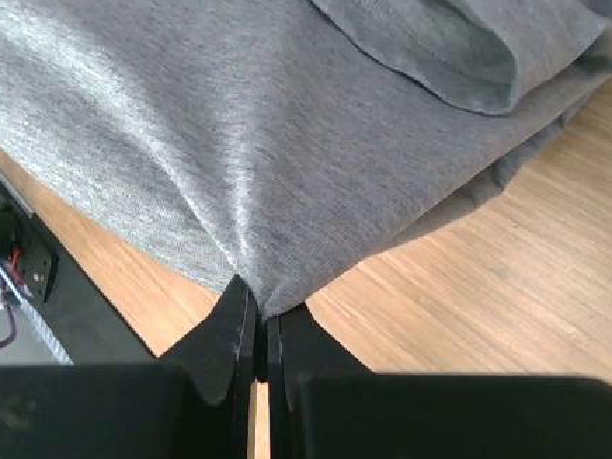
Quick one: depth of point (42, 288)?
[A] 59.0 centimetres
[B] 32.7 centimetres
[A] 59.0 centimetres
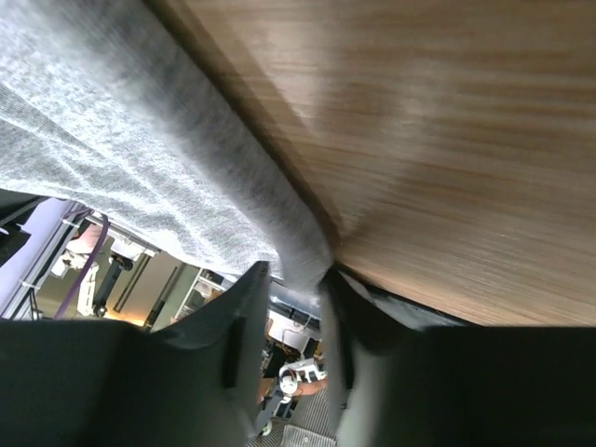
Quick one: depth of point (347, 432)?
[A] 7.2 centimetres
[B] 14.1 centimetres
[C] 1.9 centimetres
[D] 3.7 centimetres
[A] 7.2 centimetres
